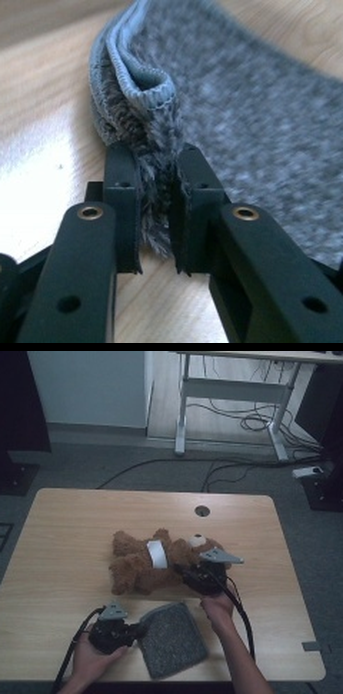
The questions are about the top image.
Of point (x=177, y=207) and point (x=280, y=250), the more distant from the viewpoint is point (x=177, y=207).
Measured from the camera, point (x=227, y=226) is 7.3 centimeters away.
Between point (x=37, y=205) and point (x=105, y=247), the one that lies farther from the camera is point (x=37, y=205).
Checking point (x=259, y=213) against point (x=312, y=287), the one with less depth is point (x=312, y=287).
